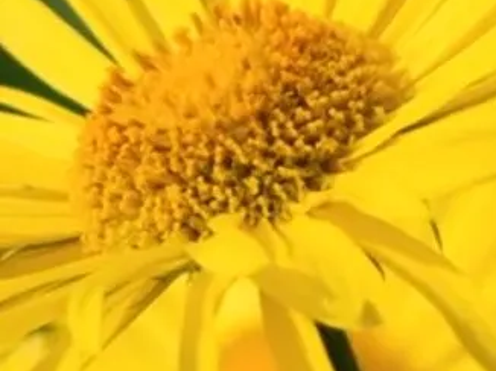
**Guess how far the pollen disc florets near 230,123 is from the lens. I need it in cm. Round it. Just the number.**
19

